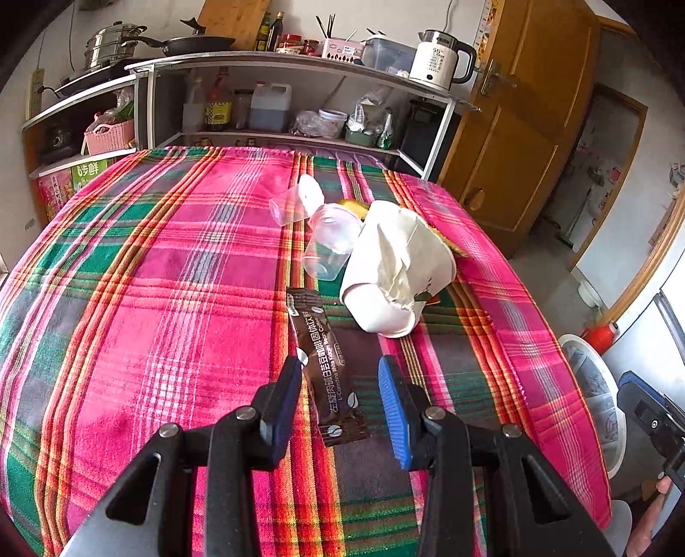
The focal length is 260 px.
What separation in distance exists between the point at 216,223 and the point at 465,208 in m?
1.194

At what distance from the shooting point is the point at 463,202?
1082 millimetres

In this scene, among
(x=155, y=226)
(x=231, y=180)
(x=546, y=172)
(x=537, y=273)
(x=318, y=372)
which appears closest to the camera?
(x=318, y=372)

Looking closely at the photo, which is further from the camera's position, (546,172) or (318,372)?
(546,172)

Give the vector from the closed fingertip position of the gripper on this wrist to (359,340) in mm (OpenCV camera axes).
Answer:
(13, -6, 31)

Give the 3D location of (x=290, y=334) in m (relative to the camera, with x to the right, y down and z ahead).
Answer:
(-0.028, 0.024, 0.153)

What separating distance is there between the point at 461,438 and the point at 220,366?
119 mm

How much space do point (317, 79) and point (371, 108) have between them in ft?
0.997

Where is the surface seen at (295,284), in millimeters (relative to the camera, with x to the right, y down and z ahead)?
(-31, -7, 184)

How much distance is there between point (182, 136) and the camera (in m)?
0.830

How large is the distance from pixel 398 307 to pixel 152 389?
0.142 m

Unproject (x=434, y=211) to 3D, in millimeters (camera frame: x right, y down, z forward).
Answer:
(132, -114, 333)

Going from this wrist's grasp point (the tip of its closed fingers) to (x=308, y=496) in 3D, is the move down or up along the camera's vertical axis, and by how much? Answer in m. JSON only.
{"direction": "down", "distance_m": 0.056}

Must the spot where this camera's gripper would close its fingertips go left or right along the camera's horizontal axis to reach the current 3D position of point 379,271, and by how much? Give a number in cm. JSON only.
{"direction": "right", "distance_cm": 2.2}

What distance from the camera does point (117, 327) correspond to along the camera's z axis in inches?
4.81

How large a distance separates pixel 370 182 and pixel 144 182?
31.2 cm

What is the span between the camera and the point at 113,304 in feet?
0.432

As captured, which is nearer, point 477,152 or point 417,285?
point 417,285

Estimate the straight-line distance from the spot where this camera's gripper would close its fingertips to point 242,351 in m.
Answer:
0.054

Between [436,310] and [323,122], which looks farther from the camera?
[323,122]

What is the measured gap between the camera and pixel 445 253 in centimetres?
18.3

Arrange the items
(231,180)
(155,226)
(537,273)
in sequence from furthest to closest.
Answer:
(537,273)
(231,180)
(155,226)

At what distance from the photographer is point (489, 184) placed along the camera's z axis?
1015 millimetres

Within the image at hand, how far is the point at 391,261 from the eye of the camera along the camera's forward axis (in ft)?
0.502

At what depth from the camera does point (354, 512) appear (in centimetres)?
9.0

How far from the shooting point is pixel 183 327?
0.452 feet

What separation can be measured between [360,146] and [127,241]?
106.4cm
